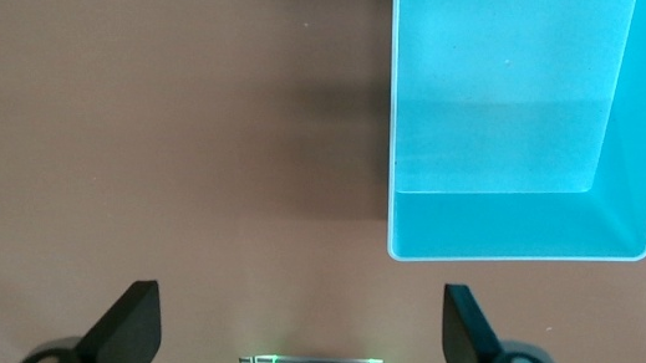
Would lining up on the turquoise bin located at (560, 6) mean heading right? Yes
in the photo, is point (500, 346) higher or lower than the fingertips Lower
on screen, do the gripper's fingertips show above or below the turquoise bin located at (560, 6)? Below
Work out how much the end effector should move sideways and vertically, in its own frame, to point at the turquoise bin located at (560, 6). Right 220 millimeters; up 132 millimeters
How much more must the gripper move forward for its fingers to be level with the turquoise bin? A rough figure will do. 295 millimeters
